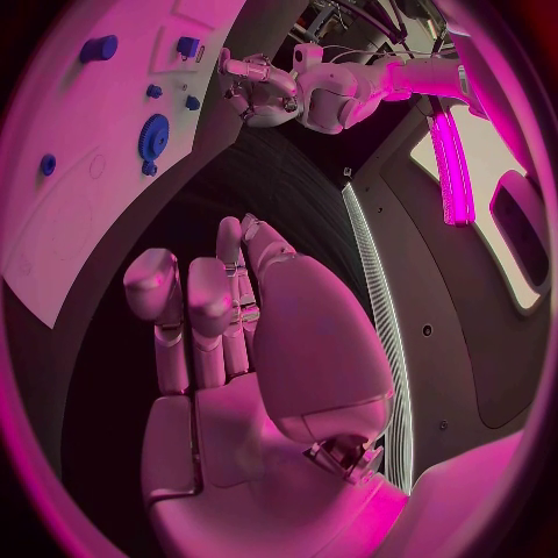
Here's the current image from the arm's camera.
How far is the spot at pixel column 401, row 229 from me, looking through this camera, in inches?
Roughly 55.3 inches.
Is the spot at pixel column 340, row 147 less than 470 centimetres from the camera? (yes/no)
yes
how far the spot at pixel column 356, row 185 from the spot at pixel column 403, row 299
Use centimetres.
I'd say 201.3 centimetres.
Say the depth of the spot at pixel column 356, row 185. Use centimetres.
Maybe 243.8 centimetres.
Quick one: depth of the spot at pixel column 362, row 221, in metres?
The depth is 2.019 metres.
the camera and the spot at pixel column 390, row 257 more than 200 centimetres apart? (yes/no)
no
